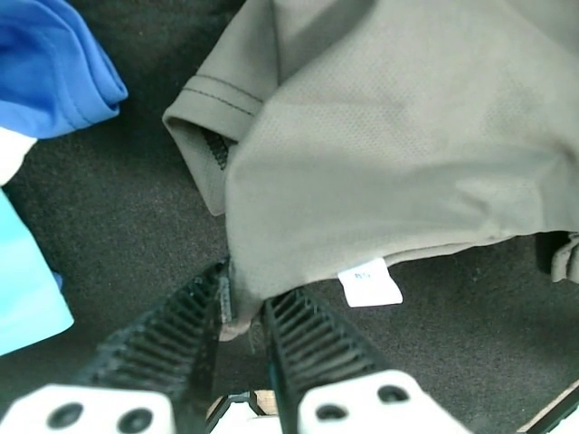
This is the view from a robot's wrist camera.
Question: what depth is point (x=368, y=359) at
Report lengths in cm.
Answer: 8.7 cm

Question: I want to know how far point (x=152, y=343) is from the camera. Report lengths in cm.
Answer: 8.9 cm

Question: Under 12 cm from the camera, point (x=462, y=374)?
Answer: no

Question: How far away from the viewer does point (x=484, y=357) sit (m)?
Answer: 0.238 m

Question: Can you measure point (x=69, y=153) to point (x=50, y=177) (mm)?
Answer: 18 mm

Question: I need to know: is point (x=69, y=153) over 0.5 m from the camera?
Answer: no

